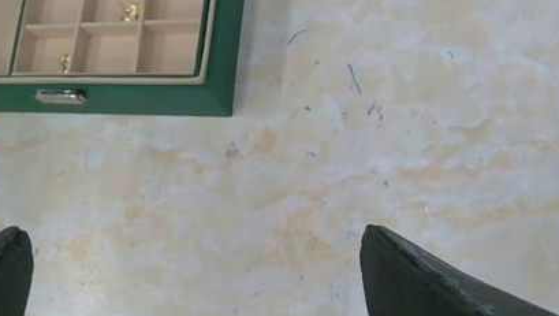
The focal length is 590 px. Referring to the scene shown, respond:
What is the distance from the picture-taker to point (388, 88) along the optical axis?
42.2 cm

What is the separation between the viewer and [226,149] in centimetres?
43.1

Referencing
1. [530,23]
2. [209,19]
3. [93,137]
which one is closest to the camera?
[209,19]

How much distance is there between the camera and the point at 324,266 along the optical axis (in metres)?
0.40

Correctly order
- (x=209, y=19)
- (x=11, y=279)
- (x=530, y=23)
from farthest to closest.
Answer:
(x=530, y=23)
(x=209, y=19)
(x=11, y=279)

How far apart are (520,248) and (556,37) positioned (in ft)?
0.47

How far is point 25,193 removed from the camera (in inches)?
17.79

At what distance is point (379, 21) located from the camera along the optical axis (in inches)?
17.19

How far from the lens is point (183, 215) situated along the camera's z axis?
424mm

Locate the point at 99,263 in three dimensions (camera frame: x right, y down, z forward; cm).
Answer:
(-13.4, 7.8, 42.6)

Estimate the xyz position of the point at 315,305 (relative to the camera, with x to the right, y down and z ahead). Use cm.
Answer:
(2.2, 9.7, 39.3)

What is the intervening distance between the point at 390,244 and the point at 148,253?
317 millimetres

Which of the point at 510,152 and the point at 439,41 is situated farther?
the point at 439,41

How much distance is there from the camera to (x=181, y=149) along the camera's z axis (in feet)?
1.44

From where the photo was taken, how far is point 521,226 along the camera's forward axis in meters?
0.39

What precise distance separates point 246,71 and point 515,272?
8.87 inches

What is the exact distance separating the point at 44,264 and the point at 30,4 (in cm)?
19.8

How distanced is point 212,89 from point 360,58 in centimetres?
11.2

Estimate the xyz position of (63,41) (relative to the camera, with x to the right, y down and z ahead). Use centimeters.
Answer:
(-16.4, -8.8, 43.2)

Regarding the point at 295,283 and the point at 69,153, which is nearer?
the point at 295,283

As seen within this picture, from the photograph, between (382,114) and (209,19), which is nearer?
(209,19)

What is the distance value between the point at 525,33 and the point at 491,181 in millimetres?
105

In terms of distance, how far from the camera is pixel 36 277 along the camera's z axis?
1.420 feet
